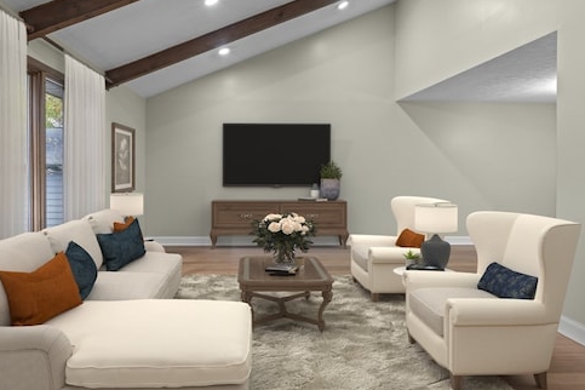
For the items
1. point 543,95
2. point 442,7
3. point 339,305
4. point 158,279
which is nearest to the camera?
point 158,279

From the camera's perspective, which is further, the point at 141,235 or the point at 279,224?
the point at 141,235

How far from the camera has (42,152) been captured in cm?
418

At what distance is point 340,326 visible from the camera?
394 centimetres

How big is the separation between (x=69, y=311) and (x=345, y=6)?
5.96 m

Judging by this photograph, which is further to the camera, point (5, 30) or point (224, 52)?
point (224, 52)

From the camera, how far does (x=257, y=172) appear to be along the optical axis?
8046 mm

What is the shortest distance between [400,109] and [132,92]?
446cm

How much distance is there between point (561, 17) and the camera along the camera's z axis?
150 inches

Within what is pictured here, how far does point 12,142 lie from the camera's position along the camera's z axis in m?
3.23

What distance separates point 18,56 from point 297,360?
9.77 ft

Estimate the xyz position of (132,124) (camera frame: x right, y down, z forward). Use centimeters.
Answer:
(-250, -111, 714)

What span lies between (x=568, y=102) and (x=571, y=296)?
1.51 meters

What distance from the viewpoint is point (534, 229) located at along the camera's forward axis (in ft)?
10.1

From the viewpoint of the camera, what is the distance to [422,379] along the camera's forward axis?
9.83 ft

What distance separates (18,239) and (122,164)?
160 inches

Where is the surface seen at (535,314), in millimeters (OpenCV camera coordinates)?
(1403, 686, 2842)

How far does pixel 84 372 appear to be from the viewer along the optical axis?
2.15 metres

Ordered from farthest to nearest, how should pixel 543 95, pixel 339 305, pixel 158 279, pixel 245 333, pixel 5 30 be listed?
pixel 543 95
pixel 339 305
pixel 158 279
pixel 5 30
pixel 245 333

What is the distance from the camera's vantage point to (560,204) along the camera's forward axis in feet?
12.9

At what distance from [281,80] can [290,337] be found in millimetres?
5301

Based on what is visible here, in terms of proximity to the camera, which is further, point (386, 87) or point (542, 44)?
point (386, 87)

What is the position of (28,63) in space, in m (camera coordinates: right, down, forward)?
(-2.28, -1.13, 3.87)
